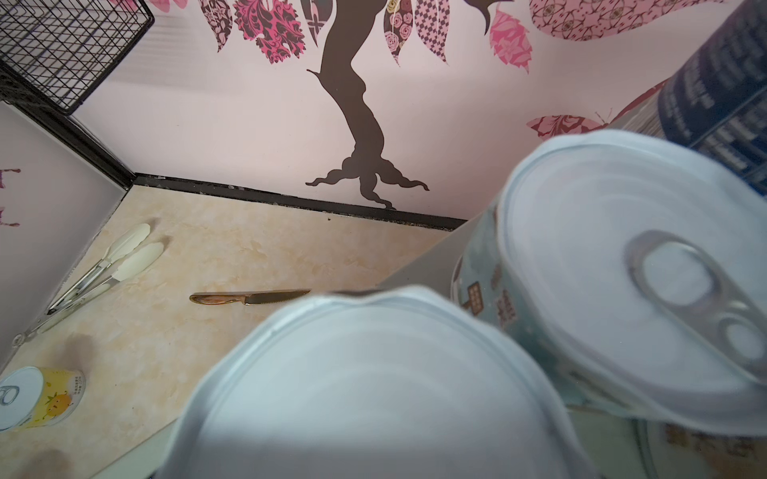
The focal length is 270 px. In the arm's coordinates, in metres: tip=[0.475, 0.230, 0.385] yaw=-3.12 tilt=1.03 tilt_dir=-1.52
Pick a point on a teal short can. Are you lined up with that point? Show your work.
Teal short can: pixel (623, 270)
Going straight down, the gripper lands at: (382, 400)
Offset right in the image ≈ 0.066 m
Offset up in the image ≈ 0.020 m
Image right, in the arm's axes = (cos(yaw), sin(yaw)) = (cos(-3.12), sin(-3.12)) = (-1.000, -0.022)
Image up, in the arm's axes = (-sin(yaw), cos(yaw)) = (0.022, -1.000)
Move = offset right × image right + offset up × image up = 0.066 × (-1.000, -0.022) + 0.020 × (0.022, -1.000) = (-0.066, -0.021) m
Target = tip + move = (0.475, 0.230) + (-0.066, -0.021) = (0.409, 0.209) m
Distance to move = √((-0.066)² + (-0.021)²) = 0.069 m
Lined up (within 0.02 m)? 0.069 ≥ 0.02, so no
